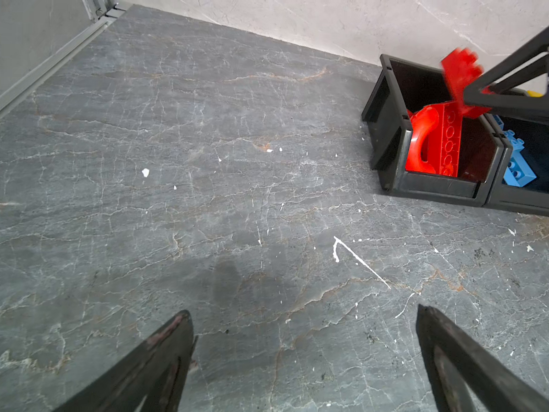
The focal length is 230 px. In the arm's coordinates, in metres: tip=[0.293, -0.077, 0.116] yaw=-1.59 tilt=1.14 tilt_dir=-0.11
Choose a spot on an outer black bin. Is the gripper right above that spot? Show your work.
Outer black bin: pixel (410, 86)
Where the gripper would land: (279, 356)
Offset right in the picture ≈ 0.164 m
Offset up in the picture ≈ 0.305 m
Picture right, in the arm's axes = (cos(yaw), sin(yaw)) = (cos(-1.59), sin(-1.59)) = (-0.019, -1.000)
Picture up, in the arm's axes = (-sin(yaw), cos(yaw)) = (1.000, -0.019)
Move = offset right × picture right + offset up × picture up = 0.164 × (-0.019, -1.000) + 0.305 × (1.000, -0.019) = (0.302, -0.170) m
Goal = tip + move = (0.293, -0.077) + (0.302, -0.170) = (0.595, -0.247) m
Length of the move = √(0.302² + (-0.170)²) = 0.347 m
Lined up (within 0.02 m)? 0.347 ≥ 0.02, so no
